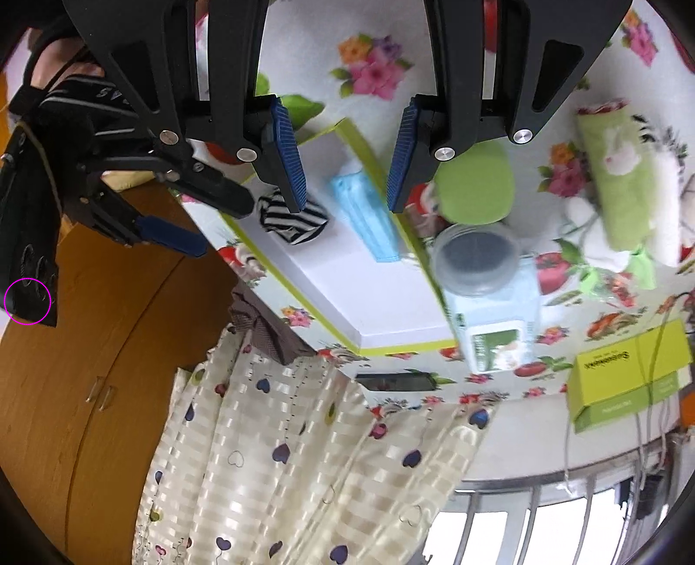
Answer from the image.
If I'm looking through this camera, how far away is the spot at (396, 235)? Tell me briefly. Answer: Around 22 cm.
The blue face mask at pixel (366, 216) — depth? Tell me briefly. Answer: Somewhere near 20 cm.
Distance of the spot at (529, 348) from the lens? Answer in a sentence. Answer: It's 23 cm away.
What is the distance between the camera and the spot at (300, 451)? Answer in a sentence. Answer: It's roughly 53 cm from the lens.
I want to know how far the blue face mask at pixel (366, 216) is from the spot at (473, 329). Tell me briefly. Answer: 15 cm
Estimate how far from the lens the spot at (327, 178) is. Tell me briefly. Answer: Looks like 22 cm.
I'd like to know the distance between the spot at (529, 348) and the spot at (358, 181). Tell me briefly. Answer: Estimated: 24 cm.
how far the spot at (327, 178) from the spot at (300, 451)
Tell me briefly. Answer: 60 cm or so.
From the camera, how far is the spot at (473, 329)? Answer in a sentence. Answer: The depth is 23 cm.
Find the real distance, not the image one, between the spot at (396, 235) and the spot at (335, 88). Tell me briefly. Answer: Around 13 cm, point to point.
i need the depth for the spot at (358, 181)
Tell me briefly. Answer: 19 cm from the camera.
